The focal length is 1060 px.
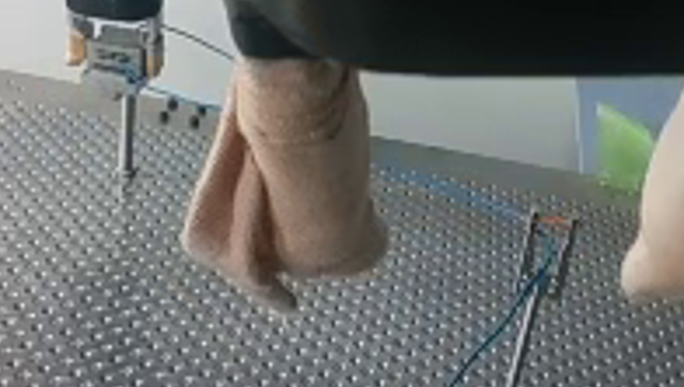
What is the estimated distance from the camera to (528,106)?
1.329m

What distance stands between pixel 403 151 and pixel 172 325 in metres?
0.368

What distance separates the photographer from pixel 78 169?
95.6 centimetres

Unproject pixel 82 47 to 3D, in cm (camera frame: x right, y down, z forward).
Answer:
(-19.9, -11.3, 84.1)

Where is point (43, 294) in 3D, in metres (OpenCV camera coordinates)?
(-0.215, 0.073, 0.800)

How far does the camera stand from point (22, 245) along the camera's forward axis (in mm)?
848

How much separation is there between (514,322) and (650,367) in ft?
0.367

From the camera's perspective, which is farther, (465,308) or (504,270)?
(504,270)

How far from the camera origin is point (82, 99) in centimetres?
106.7

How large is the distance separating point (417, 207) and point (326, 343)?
0.233 metres

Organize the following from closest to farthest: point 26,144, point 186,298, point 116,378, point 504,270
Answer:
point 116,378
point 186,298
point 504,270
point 26,144

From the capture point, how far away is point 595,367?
80.5cm

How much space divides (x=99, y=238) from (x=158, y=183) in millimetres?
98

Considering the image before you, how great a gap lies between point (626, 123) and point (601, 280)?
26.0 cm

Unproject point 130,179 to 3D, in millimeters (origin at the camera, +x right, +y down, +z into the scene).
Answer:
(-183, -12, 952)

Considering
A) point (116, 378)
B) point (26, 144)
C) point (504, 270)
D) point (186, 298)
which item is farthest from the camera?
point (26, 144)

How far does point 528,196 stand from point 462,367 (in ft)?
0.996

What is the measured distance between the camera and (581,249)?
0.959 m

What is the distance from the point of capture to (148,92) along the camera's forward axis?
1.096m

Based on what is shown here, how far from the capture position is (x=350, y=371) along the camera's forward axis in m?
0.766

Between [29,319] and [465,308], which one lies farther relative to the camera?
[465,308]

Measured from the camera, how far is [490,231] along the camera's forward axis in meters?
0.965

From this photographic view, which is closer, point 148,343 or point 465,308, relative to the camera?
point 148,343
